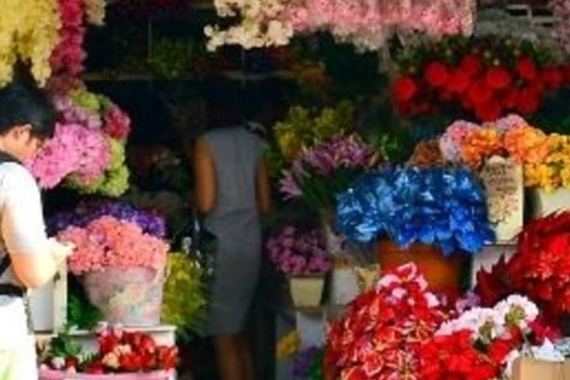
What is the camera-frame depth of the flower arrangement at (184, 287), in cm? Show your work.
Edge pixels: (189, 249), (181, 335)
True size parallel to the image plane ≈ 39.2 cm
Size in the image = sqrt((189 - 181)^2 + (335 - 249)^2) = 86 px
Focal length ≈ 2290 px
Distance from the camera = focal length * true size / size in the image = 2290 * 39.2 / 86 = 1043.8 cm
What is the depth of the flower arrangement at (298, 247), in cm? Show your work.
Edge pixels: (267, 250), (329, 251)
True size parallel to the image plane ≈ 30.3 cm
Size in the image = sqrt((329 - 267)^2 + (251 - 250)^2) = 62 px
Distance from the camera = focal length * true size / size in the image = 2290 * 30.3 / 62 = 1119.1 cm
